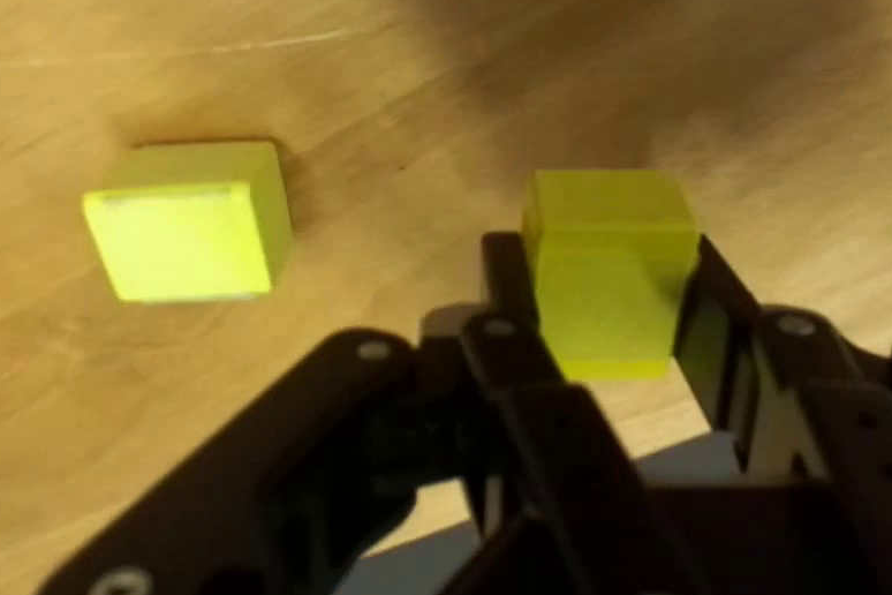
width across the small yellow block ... 1.1 inches.
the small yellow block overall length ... 1.6 inches.
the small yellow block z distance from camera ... 6.0 inches.
